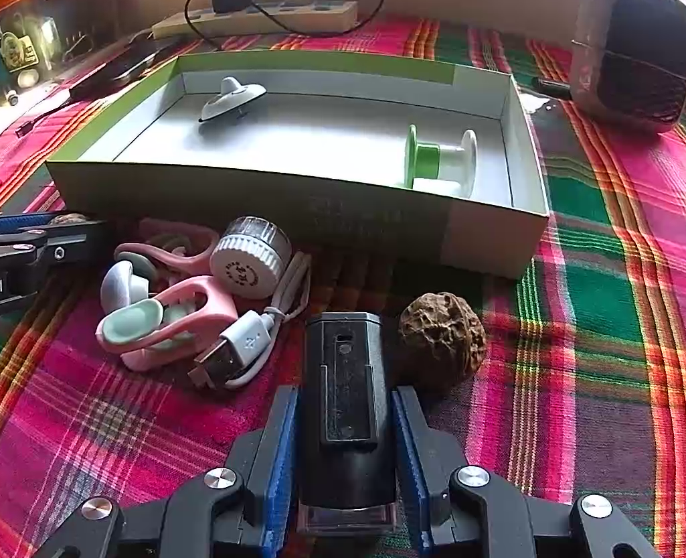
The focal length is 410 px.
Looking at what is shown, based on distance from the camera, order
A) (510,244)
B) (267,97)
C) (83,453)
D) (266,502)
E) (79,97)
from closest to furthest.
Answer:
1. (266,502)
2. (83,453)
3. (510,244)
4. (267,97)
5. (79,97)

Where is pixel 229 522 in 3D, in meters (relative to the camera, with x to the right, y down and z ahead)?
(-0.022, 0.047, 0.067)

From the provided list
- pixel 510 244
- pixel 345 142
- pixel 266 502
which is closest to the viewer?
pixel 266 502

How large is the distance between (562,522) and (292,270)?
118mm

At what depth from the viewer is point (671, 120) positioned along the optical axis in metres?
0.247

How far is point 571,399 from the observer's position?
125mm

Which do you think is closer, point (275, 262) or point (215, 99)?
point (275, 262)

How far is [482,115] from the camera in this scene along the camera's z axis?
0.248 m

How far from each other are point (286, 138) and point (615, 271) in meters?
0.191

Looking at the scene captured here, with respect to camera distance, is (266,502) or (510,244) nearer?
(266,502)

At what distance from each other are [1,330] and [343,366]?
0.166 meters

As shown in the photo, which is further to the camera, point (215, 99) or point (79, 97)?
point (79, 97)

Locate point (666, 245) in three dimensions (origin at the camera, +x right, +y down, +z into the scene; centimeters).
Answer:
(18.0, -2.1, 17.7)

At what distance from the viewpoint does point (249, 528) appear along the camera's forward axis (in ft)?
0.219

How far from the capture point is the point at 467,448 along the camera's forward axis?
11.7cm

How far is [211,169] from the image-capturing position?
0.152 meters

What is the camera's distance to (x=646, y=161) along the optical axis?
239 millimetres

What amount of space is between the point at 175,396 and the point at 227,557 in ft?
0.252

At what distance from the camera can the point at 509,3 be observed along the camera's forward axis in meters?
0.413

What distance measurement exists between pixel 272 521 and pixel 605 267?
175 millimetres

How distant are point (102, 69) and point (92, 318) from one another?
0.354 meters

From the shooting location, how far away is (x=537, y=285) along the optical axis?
0.159 m

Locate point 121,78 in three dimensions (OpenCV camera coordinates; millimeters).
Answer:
(-206, -190, 312)
